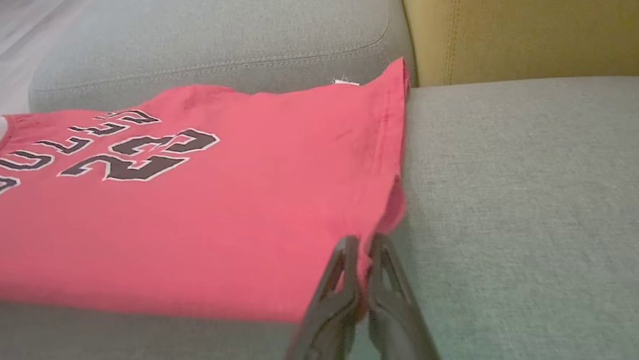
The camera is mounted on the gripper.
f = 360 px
<question>Ranking pixel (279, 19) and pixel (314, 124) by distance from the camera, which comes out farther? Reply in plain English.</question>
<answer>Between pixel (279, 19) and pixel (314, 124), the more distant from the lens is pixel (279, 19).</answer>
<question>Is it the case that pixel (564, 36) lies farther from the camera than pixel (109, 333)? Reply YES or NO.</question>
<answer>YES</answer>
<question>camera to pixel (78, 337) distance pls
Answer in inches. Reply in plain English.</question>
<answer>The estimated depth of pixel (78, 337) from the camera is 7.5 inches.</answer>
<question>Estimate the distance that separates pixel (279, 19) and pixel (619, 218). Answer in inches. Reply in plain English.</question>
<answer>A string stretched from pixel (279, 19) to pixel (619, 218) would measure 17.7 inches.</answer>
<question>What's the camera depth reading for pixel (370, 175), in inches? Reply in plain English.</question>
<answer>Pixel (370, 175) is at a depth of 8.3 inches.</answer>
